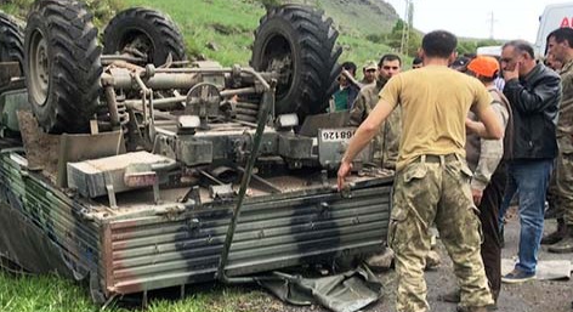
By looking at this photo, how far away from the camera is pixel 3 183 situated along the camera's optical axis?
6144 millimetres

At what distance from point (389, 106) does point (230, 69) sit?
2.42 m

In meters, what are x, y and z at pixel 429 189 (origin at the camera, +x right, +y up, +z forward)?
(0.77, -0.18, 3.99)

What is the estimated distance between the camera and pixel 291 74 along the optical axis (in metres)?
6.45

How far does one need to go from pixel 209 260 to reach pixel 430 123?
1.65 metres

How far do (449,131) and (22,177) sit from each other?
325 cm

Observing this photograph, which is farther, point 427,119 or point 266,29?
point 266,29

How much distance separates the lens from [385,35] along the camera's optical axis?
46397 millimetres

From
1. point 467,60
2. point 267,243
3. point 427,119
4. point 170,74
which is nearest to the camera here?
point 427,119

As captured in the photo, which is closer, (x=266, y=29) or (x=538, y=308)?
(x=538, y=308)

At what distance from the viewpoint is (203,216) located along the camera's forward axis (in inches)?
182

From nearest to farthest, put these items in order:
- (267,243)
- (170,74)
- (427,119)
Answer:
(427,119)
(267,243)
(170,74)

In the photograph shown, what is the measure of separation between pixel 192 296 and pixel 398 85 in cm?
190

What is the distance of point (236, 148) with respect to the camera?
503 cm

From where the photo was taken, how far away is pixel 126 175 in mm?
4496

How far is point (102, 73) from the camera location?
535 centimetres

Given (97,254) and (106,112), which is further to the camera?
(106,112)

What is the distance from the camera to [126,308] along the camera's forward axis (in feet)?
15.0

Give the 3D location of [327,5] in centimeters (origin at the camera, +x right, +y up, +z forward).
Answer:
(420, 1553, 7697)

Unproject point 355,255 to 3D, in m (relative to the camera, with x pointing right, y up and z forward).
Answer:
(0.49, -0.71, 5.33)

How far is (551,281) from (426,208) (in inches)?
70.3

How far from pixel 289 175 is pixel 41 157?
5.85 ft

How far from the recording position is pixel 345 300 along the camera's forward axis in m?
4.71
